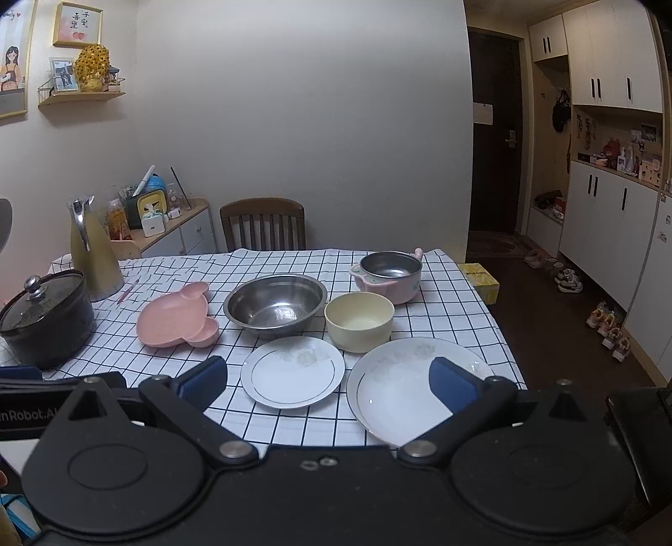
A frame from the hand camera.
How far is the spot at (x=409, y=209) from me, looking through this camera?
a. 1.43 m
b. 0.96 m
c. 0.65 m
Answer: a
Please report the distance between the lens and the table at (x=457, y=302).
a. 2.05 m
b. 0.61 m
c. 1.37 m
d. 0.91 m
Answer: b
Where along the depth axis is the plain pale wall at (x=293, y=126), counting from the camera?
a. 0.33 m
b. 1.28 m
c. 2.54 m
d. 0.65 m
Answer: b
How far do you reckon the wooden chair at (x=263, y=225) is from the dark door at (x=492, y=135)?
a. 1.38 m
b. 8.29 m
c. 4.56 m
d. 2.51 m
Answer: d
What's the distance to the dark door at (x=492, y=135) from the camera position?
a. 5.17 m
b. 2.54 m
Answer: b
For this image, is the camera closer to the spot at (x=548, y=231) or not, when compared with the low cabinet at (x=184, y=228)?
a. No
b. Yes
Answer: a
